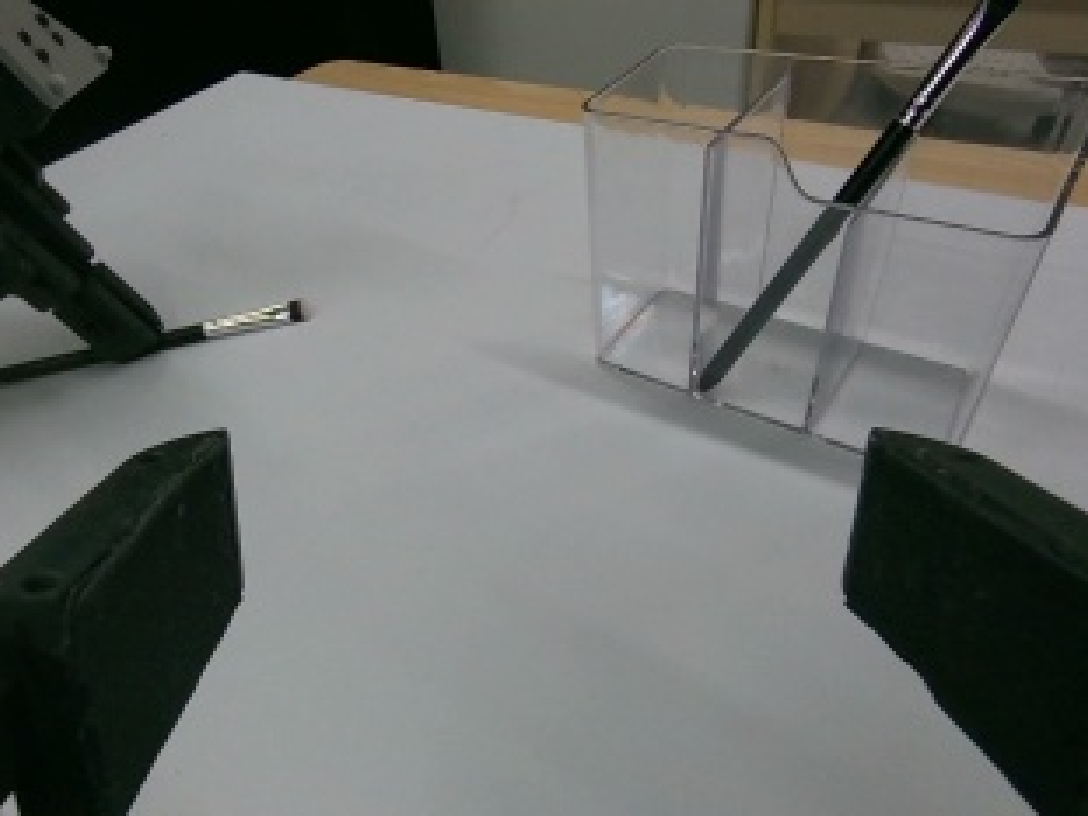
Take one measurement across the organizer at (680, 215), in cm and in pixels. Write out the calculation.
Real span ≈ 12.4 cm
Edges: (593, 232), (1036, 267)
Span in pixels = √((1036 - 593)² + (267 - 232)²) = 444 px
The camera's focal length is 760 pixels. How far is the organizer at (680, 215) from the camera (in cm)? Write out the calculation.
Depth = focal length · real span / span in pixels = 760 · 12.4 / 444 = 21.2 cm
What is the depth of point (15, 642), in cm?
6.1
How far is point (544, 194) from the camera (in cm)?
40.7
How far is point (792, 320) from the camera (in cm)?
23.1
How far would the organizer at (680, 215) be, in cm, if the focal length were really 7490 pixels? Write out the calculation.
Depth = focal length · real span / span in pixels = 7490 · 12.4 / 444 = 209.2 cm
